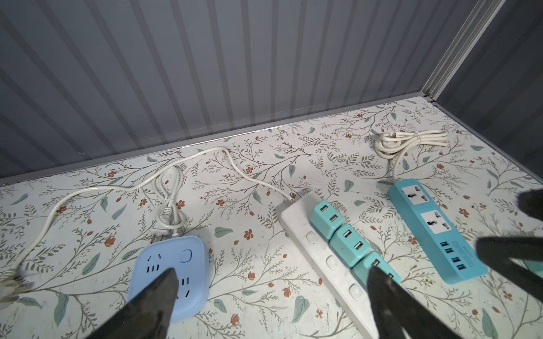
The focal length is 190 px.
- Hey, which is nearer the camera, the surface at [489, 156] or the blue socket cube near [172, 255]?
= blue socket cube near [172, 255]
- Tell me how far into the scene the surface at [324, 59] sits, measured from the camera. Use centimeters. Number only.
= 45.3
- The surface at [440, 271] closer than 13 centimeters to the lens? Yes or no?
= no
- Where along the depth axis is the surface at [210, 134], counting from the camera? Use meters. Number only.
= 0.504
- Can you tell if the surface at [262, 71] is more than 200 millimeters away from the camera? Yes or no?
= yes
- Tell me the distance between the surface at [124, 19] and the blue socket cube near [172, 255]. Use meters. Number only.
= 0.352
